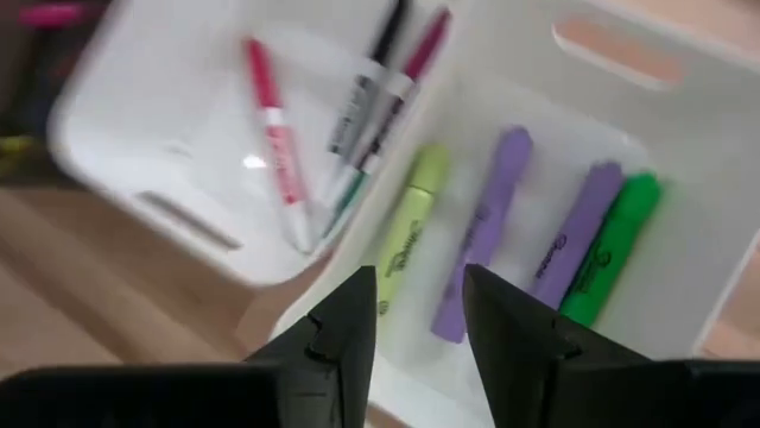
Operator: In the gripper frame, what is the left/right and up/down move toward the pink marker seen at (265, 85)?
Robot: 8.7 cm to the left / 4.7 cm up.
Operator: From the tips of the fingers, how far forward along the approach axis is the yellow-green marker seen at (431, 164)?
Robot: 11.5 cm.
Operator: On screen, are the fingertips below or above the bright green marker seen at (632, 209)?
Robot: Below.
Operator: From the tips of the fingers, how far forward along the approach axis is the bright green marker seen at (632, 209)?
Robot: 8.6 cm.
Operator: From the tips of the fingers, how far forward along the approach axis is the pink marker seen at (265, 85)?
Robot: 15.7 cm.
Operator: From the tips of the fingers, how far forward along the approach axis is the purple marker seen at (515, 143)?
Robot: 10.9 cm.
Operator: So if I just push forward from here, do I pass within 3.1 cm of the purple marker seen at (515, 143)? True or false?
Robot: False.
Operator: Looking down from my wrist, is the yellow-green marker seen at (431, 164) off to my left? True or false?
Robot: False.
